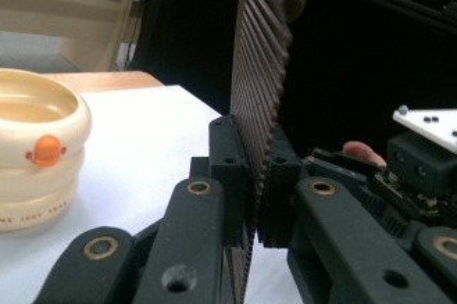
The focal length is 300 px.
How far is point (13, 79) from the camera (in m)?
0.25
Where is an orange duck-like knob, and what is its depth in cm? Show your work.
Pixel: (46, 150)
Endpoints: (38, 164), (56, 138)
Size in pixels = sqrt((56 - 38)**2 + (164 - 138)**2) = 32 px
Physical size ~ 2.1 cm
Distance from the camera = focal length * physical size / size in pixels = 300 * 2.1 / 32 = 19.7 cm
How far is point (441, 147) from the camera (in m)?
0.20
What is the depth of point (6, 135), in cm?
19.1
